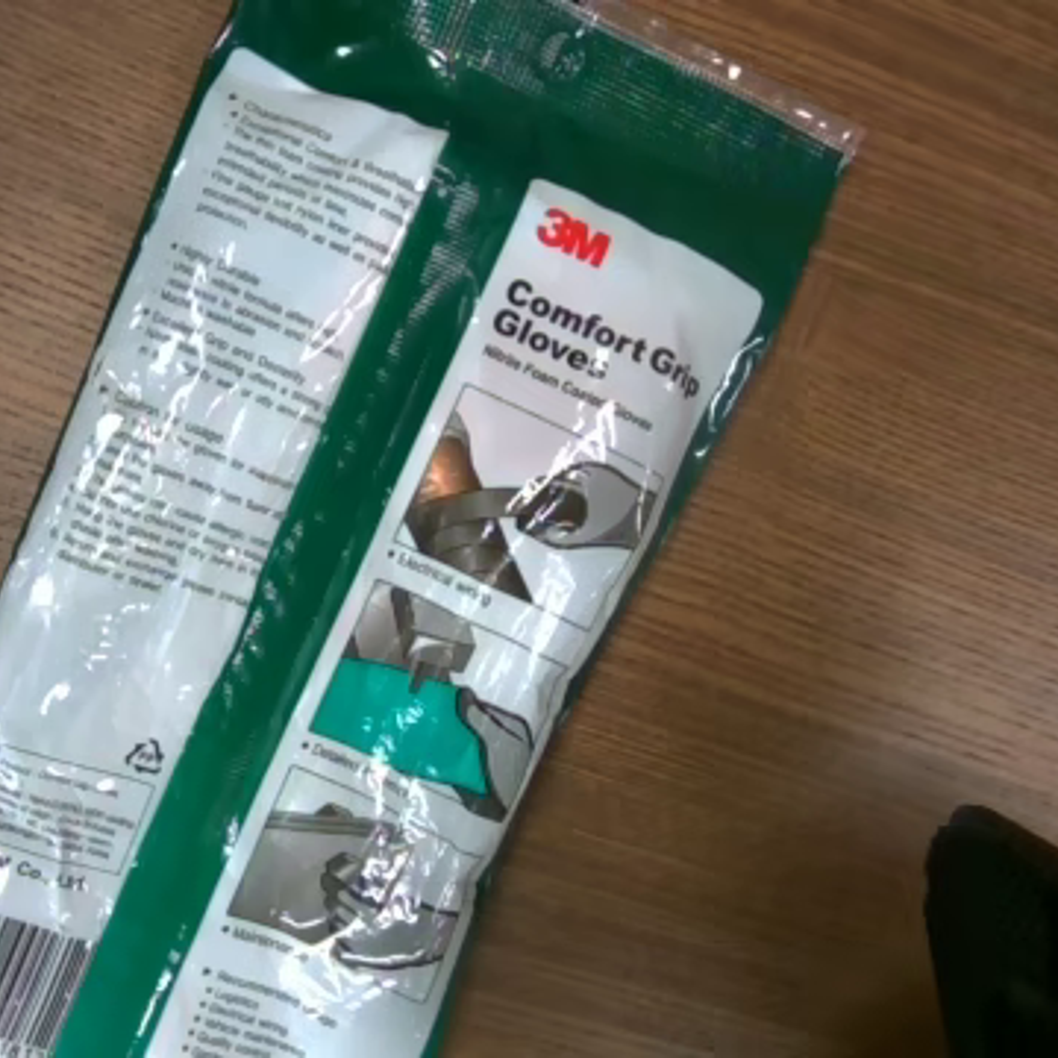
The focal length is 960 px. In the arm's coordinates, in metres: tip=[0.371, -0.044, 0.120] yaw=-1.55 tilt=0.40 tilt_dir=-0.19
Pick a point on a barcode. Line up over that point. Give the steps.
Barcode: pixel (10, 965)
Where the gripper would land: (386, 644)
Gap right in the image ≈ -0.086 m
Gap up in the image ≈ -0.074 m
Image right, in the arm's axes = (cos(yaw), sin(yaw)) = (cos(-1.55), sin(-1.55)) = (0.021, -1.000)
Image up, in the arm's axes = (-sin(yaw), cos(yaw)) = (1.000, 0.021)
Move = gap right × image right + gap up × image up = -0.086 × (0.021, -1.000) + (-0.074) × (1.000, 0.021) = (-0.076, 0.084) m
Goal = tip + move = (0.371, -0.044) + (-0.076, 0.084) = (0.295, 0.040) m
Length of the move = √((-0.076)² + 0.084²) = 0.113 m
Lined up before moving (within 0.02 m)? 0.113 ≥ 0.02, so no
